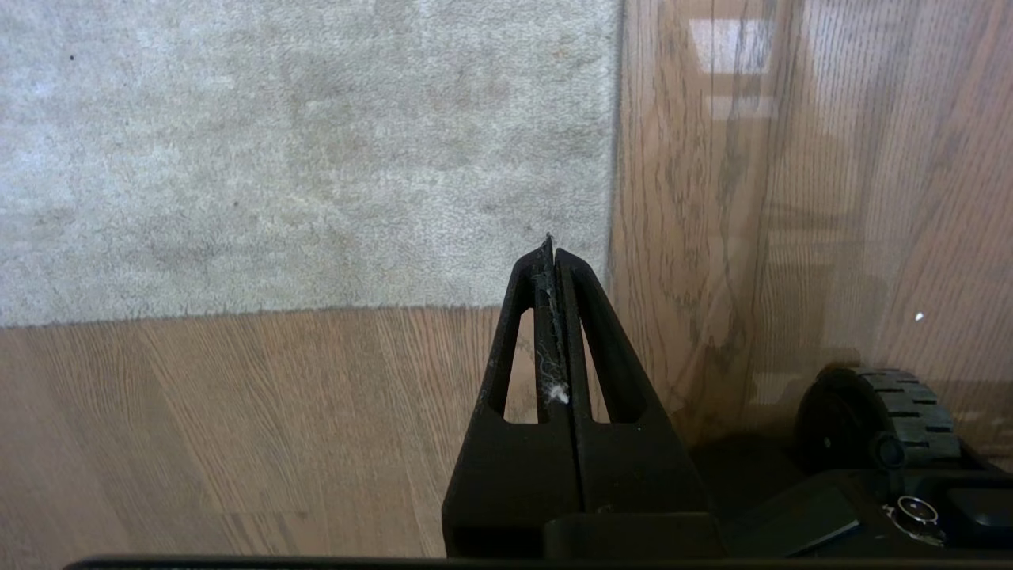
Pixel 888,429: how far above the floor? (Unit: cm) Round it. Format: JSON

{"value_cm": 11}

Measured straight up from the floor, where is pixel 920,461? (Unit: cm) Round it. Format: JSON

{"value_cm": 14}

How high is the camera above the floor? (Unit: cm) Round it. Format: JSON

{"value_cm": 45}

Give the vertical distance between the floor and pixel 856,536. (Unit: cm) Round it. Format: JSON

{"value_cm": 22}

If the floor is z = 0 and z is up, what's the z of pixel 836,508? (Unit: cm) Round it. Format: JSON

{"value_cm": 20}

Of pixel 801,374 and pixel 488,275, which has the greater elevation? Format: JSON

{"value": "pixel 488,275"}

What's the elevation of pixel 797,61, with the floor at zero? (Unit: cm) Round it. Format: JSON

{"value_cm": 0}

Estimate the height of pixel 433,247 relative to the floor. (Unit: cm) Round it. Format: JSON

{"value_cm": 2}

